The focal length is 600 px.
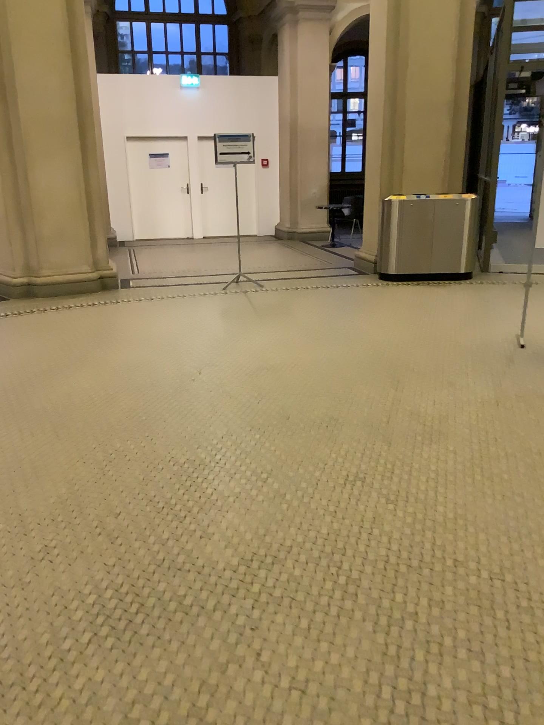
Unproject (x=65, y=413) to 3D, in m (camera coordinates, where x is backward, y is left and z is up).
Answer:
(-3.49, 1.19, -0.34)

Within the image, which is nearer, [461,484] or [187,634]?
[187,634]

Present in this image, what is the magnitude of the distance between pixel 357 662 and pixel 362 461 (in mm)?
1247

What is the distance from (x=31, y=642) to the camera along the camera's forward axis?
5.97 ft

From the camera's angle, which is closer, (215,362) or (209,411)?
(209,411)

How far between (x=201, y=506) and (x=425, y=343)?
2.75 m

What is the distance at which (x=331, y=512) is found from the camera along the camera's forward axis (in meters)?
2.49

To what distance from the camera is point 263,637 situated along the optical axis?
6.01 ft

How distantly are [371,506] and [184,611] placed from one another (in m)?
0.93

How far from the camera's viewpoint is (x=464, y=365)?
423cm

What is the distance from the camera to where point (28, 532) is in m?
2.39

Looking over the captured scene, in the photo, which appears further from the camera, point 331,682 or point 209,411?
point 209,411

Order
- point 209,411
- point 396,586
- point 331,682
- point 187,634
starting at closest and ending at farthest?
point 331,682 → point 187,634 → point 396,586 → point 209,411

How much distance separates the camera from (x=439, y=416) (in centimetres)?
340

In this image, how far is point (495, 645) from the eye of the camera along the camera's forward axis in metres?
1.79

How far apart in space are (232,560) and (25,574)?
2.40 ft

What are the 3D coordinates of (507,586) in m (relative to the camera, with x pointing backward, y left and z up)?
(-2.04, -0.80, -0.78)

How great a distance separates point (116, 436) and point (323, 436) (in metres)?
1.10

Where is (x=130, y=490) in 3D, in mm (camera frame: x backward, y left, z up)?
(-2688, 626, -604)

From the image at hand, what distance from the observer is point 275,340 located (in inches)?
191

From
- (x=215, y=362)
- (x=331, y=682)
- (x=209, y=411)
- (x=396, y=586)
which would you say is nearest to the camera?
(x=331, y=682)

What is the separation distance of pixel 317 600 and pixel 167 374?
2.41 meters

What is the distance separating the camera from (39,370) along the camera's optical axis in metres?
4.22
